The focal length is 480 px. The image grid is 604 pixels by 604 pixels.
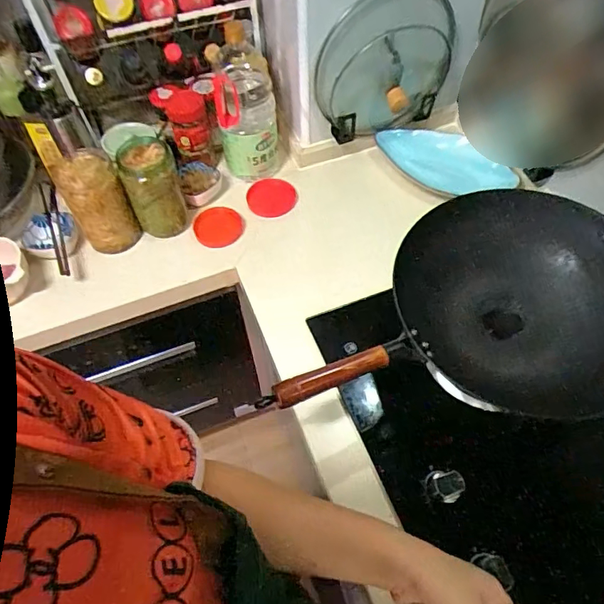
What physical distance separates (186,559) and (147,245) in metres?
0.69

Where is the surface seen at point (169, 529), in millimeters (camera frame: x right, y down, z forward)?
(-85, 146, 308)

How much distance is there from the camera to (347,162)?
40.84 inches

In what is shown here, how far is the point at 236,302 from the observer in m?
1.02

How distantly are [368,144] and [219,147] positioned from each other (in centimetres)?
31.7

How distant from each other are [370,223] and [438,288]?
0.30 m

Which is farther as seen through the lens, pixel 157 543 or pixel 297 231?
pixel 297 231

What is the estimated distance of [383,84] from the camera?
89.8cm

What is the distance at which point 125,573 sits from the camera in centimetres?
27.0

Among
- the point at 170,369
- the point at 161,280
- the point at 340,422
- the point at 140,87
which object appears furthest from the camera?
the point at 170,369

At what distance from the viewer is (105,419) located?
337 millimetres

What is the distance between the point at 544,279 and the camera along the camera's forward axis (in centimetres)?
72.4

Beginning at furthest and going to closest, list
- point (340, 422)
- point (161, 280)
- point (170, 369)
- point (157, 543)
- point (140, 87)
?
1. point (170, 369)
2. point (140, 87)
3. point (161, 280)
4. point (340, 422)
5. point (157, 543)

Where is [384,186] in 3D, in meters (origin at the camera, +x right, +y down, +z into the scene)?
(0.175, -0.243, 1.015)

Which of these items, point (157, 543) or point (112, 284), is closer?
point (157, 543)

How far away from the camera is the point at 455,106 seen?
1.05 m

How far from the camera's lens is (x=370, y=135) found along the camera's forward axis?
3.316ft

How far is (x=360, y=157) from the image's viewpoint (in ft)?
3.41

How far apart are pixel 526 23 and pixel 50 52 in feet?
2.88

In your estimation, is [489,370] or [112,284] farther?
[112,284]

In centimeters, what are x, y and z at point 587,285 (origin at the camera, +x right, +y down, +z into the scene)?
(42.3, -2.5, 71.2)

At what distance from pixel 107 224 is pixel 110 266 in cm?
9.4

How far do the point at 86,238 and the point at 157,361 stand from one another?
318 mm
